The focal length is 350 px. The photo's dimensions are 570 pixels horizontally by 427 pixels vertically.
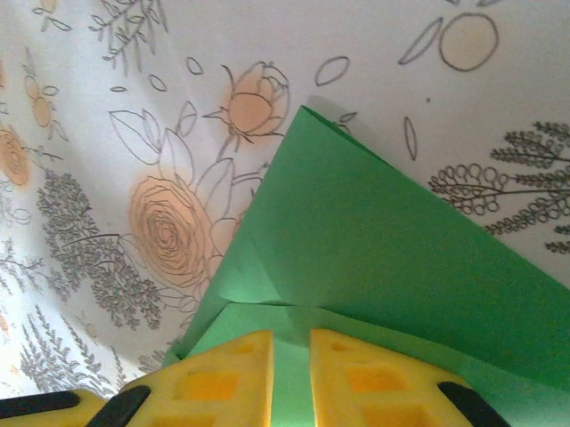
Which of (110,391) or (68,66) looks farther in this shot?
(110,391)

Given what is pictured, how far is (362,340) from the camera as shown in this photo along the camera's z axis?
0.083 m

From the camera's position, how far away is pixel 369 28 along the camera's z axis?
0.067m

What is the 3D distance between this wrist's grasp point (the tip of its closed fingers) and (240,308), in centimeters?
1.9

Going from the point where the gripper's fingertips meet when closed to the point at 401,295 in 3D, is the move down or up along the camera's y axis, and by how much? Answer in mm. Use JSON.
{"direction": "up", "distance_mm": 18}

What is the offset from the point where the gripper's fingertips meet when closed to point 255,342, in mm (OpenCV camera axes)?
(-9, -5, -13)

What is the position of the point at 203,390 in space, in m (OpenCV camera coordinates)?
(-0.017, 0.037, 0.071)

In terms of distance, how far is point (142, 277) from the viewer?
13.2 centimetres

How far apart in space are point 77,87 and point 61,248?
80 millimetres

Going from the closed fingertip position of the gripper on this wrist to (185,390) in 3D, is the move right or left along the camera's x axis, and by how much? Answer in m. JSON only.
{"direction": "left", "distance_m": 0.020}

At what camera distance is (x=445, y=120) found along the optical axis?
0.212 ft

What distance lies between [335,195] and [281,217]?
16mm

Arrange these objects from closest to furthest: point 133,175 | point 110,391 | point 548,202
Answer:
point 548,202 → point 133,175 → point 110,391

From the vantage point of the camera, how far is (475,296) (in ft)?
0.223

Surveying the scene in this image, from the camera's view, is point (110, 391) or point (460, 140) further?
point (110, 391)

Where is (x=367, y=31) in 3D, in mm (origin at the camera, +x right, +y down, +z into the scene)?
(16, -36, 68)

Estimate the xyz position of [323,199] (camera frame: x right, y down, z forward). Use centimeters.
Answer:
(0.8, -0.3, 8.0)

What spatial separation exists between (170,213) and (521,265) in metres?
0.096

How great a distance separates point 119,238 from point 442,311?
115 mm

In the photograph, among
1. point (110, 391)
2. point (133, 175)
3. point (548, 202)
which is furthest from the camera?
point (110, 391)

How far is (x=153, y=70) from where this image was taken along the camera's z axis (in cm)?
10.0

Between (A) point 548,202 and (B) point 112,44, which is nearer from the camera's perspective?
(A) point 548,202

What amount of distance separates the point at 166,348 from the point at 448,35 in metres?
0.138

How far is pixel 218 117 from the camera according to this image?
0.303 feet

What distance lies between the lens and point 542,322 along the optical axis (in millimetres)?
64

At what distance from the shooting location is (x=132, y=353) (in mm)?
153

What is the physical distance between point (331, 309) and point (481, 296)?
1.33 inches
